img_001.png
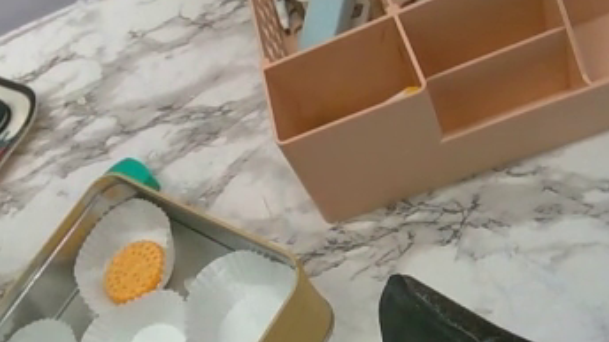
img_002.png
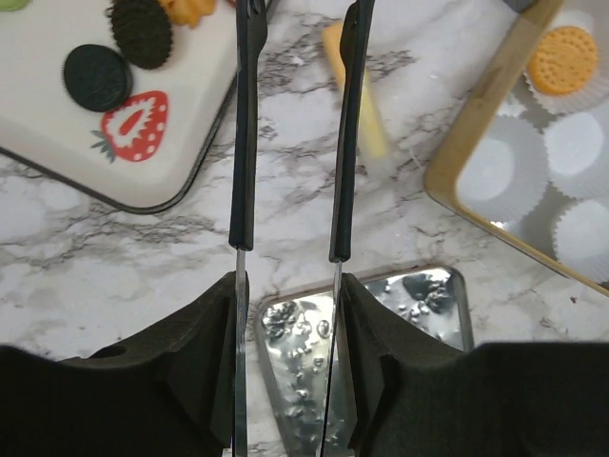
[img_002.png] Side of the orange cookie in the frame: right.
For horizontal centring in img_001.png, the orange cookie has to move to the right.
